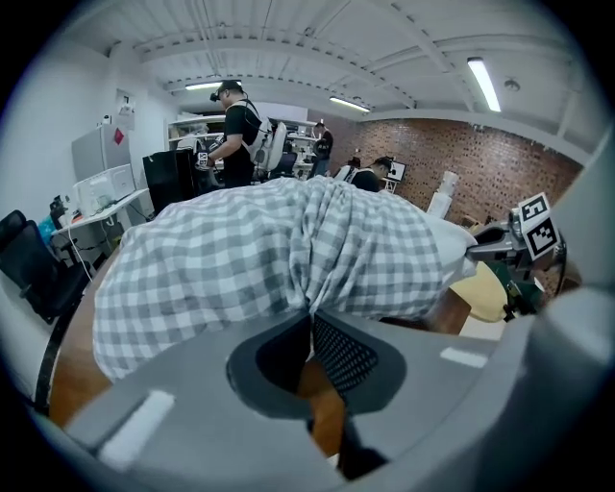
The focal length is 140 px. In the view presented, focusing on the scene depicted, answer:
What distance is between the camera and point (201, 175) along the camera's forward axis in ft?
5.292

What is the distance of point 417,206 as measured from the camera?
9.179 ft

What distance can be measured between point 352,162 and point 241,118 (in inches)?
138.32

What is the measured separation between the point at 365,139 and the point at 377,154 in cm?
74.5

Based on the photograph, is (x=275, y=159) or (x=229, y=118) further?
(x=275, y=159)

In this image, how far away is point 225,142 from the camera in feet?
2.838

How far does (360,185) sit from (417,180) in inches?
91.44

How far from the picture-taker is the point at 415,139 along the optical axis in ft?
8.434

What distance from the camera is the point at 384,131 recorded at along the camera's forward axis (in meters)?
3.236

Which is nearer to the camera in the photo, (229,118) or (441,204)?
(229,118)

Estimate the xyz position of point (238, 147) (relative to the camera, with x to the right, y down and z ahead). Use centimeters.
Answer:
(-54.6, -69.2, 91.9)

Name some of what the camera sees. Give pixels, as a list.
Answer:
- checked pillowcase (287, 249)

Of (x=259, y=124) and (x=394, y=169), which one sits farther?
(x=394, y=169)

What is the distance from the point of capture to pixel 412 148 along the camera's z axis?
268.3cm

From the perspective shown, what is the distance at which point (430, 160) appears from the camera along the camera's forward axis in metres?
2.378

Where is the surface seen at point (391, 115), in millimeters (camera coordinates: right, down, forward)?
(2137, -3359, 2943)

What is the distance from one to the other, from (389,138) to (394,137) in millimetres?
151

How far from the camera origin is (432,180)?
2.422 metres
